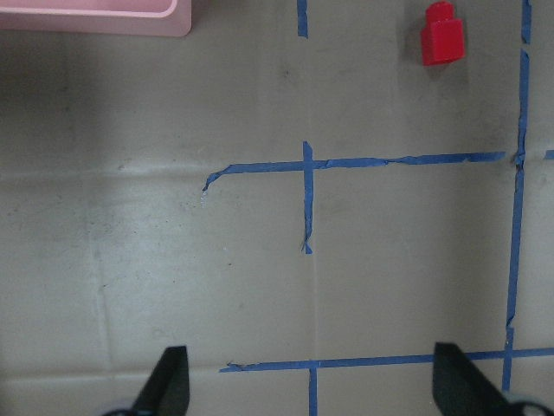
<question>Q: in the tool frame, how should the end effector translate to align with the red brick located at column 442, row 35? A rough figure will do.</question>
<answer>15 centimeters right, 20 centimeters up</answer>
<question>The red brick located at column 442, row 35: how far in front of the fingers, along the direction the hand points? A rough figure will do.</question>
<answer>26 centimeters</answer>
